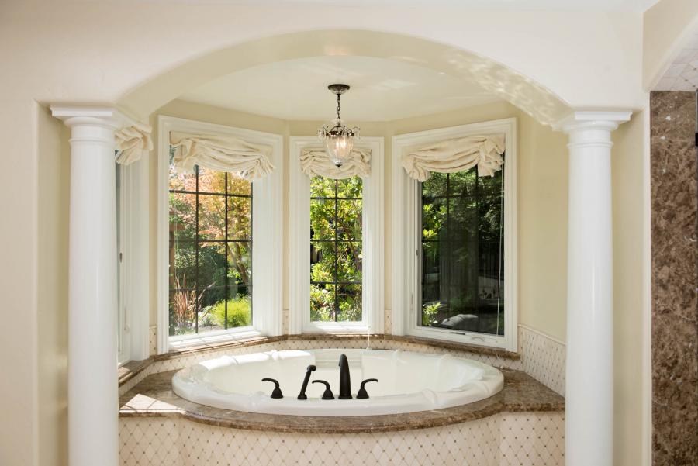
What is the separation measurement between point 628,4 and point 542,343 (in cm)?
202

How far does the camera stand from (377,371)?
4176 mm

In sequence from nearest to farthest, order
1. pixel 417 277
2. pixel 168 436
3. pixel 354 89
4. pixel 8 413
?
pixel 8 413 → pixel 168 436 → pixel 354 89 → pixel 417 277

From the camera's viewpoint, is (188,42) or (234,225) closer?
(188,42)

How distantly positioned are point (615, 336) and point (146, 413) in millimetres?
2304

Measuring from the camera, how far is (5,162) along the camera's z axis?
2.29 metres

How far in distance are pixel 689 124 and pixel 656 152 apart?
190mm

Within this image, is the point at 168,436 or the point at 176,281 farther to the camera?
the point at 176,281

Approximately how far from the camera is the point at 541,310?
3.57 metres

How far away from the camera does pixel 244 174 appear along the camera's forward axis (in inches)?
173

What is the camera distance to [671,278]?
2395mm

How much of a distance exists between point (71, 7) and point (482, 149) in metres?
2.69

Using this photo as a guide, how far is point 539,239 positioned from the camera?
3.63 meters

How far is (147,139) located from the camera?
3.10 m

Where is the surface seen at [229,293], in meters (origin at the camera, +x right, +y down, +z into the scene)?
(-0.94, 0.47, 4.42)

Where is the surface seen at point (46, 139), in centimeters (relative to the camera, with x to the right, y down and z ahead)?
(-126, -39, 236)

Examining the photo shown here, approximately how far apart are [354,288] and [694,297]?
110 inches

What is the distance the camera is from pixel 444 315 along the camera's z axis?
445 cm

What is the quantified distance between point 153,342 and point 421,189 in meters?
2.34

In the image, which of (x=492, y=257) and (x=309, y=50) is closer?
(x=309, y=50)

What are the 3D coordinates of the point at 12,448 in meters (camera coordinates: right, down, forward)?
(-1.36, 0.87, 2.28)

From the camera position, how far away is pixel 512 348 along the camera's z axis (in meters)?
3.87

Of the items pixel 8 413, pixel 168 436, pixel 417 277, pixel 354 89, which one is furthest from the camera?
pixel 417 277
